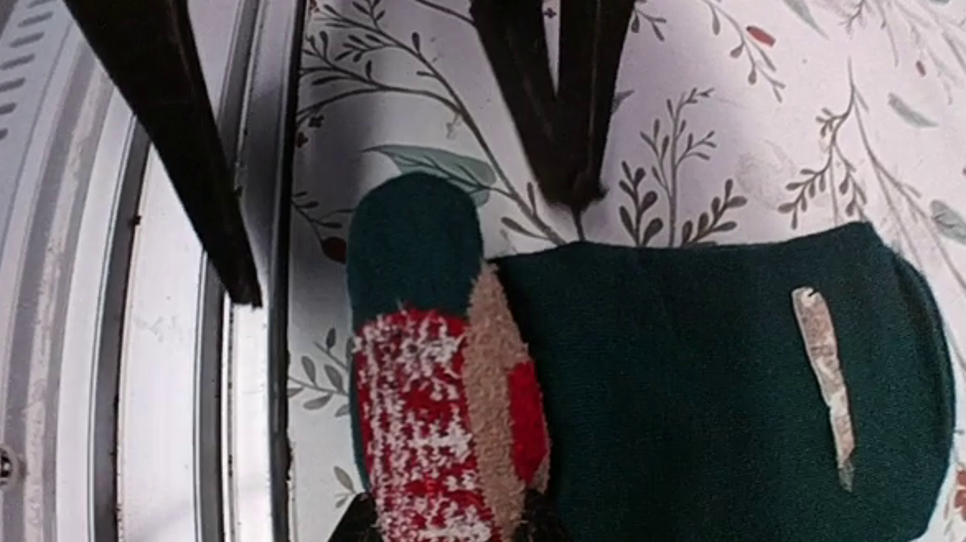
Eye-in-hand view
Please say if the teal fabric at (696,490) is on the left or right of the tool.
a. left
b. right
b
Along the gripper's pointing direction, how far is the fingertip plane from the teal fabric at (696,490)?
0.007 metres.
